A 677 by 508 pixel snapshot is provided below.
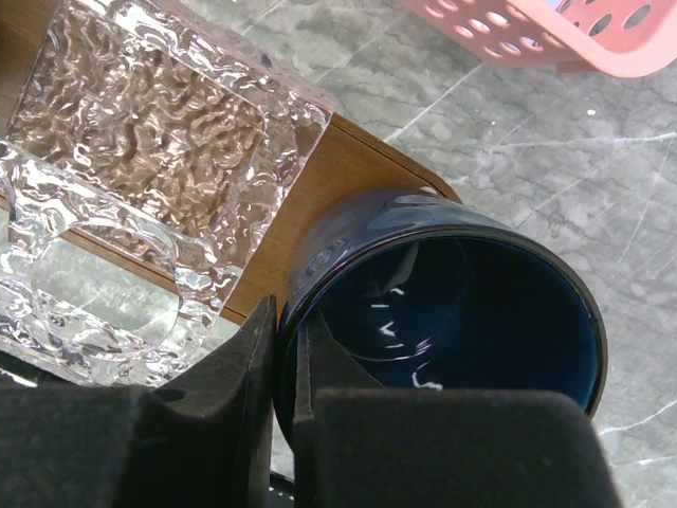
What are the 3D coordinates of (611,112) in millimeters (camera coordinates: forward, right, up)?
(229, 132, 68)

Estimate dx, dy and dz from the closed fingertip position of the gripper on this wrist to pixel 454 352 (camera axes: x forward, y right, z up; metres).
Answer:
(0.030, 0.060, -0.020)

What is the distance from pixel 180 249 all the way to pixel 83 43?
111mm

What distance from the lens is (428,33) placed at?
0.207 meters

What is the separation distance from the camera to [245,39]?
198 millimetres

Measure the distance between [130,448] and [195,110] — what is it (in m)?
0.165

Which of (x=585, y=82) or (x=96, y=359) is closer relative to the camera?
(x=96, y=359)

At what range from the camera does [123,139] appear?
17.7cm

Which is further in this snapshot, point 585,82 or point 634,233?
point 634,233

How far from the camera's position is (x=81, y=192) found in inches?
4.18

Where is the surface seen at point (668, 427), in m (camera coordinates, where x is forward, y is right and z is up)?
(0.290, 0.199, -0.105)

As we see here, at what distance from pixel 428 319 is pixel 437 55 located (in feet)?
0.389

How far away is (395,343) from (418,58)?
0.418 ft

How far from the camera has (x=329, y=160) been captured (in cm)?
19.0

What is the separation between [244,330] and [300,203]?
9.1cm

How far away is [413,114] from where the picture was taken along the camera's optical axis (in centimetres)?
21.7

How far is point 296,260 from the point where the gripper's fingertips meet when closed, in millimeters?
34

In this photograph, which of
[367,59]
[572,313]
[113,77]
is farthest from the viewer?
[367,59]

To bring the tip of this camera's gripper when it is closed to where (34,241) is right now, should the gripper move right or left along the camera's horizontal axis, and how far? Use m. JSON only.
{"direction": "left", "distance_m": 0.059}

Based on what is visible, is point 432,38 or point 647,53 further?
point 432,38

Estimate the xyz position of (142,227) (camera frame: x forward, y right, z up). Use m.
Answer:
(0.110, -0.048, 0.007)

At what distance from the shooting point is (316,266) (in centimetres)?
12.6

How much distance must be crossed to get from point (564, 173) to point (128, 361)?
0.705ft

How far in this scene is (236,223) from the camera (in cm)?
11.2

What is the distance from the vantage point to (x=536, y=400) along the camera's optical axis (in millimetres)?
34

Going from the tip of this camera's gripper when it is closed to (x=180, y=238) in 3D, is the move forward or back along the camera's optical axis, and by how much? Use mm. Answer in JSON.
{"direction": "back", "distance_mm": 37}

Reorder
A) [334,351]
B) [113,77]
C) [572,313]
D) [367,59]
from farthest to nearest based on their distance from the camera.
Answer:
1. [367,59]
2. [113,77]
3. [572,313]
4. [334,351]
